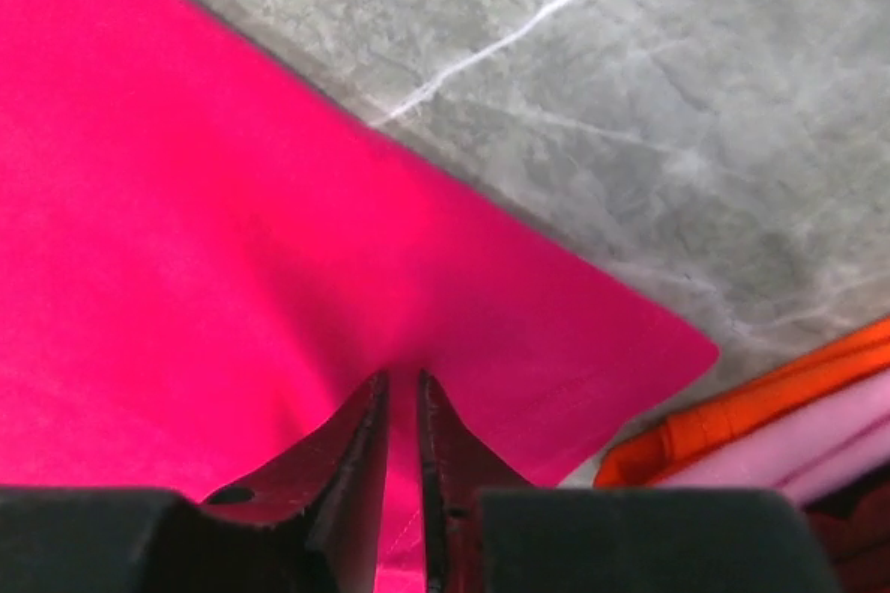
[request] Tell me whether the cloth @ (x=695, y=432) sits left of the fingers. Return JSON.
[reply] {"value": false}
